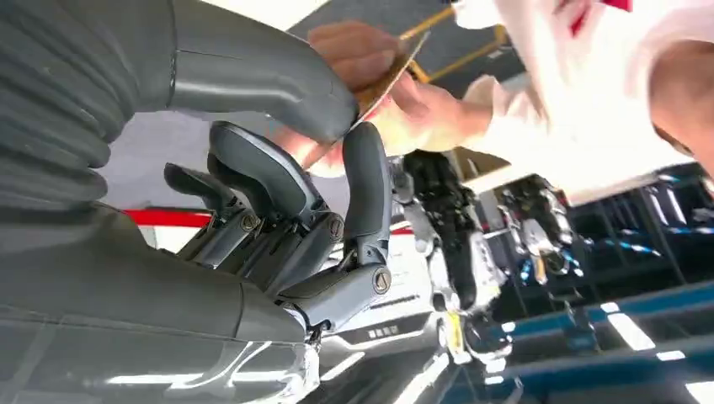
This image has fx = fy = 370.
Checking: how far is the spot at pixel x=559, y=239 from the spot at pixel x=528, y=186 (centimeters)? Use a full sentence.
=> A straight line from the spot at pixel x=559, y=239 to the spot at pixel x=528, y=186 would be 64 centimeters long.
Give the depth of the spot at pixel x=556, y=259 relative to the camera. (Unit: centimeters) Use a full sentence.
=> Seen from the camera, the spot at pixel x=556, y=259 lies at a depth of 385 centimeters.
which is nearer, the spot at pixel x=453, y=290 or the spot at pixel x=543, y=220
Use a full sentence.
=> Comparing how far the spot at pixel x=453, y=290 and the spot at pixel x=543, y=220 are from the camera, the nearer is the spot at pixel x=453, y=290.
camera to the spot at pixel x=428, y=165 distance pls
(Unit: centimeters) Use a full sentence.
=> Along the camera's viewing axis, the spot at pixel x=428, y=165 is 199 centimeters out.
What's the range from the camera to the spot at pixel x=460, y=288 (centimeters)? Use a full sentence.
=> The spot at pixel x=460, y=288 is at a depth of 178 centimeters.
If I'm looking through this camera, how far away is the spot at pixel x=528, y=186 (centimeters)? Use a full sentence.
=> The estimated depth of the spot at pixel x=528, y=186 from the camera is 388 centimeters.
